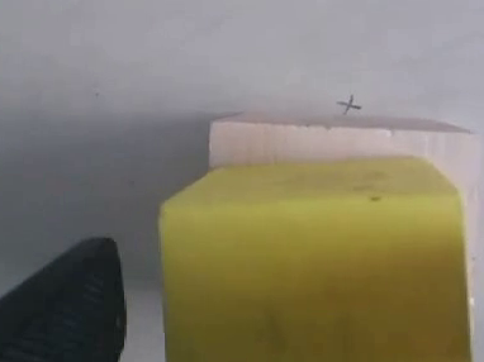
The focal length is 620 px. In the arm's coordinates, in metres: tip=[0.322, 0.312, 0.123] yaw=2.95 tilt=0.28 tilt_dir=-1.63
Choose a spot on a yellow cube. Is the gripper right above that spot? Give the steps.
Yellow cube: at (317, 295)
Where the gripper would land: (332, 281)
Offset right in the picture ≈ -0.003 m
Offset up in the picture ≈ -0.002 m
Picture right, in the arm's axes = (cos(yaw), sin(yaw)) = (cos(2.95), sin(2.95)) = (-0.982, 0.190)
Picture up, in the arm's axes = (-sin(yaw), cos(yaw)) = (-0.190, -0.982)
Move = offset right × picture right + offset up × picture up = -0.003 × (-0.982, 0.190) + (-0.002) × (-0.190, -0.982) = (0.003, 0.001) m
New position = tip + move = (0.322, 0.312) + (0.003, 0.001) = (0.325, 0.313) m
Distance to move = √(0.003² + 0.001²) = 0.003 m
Lined up (within 0.02 m)? 0.003 < 0.02, so yes
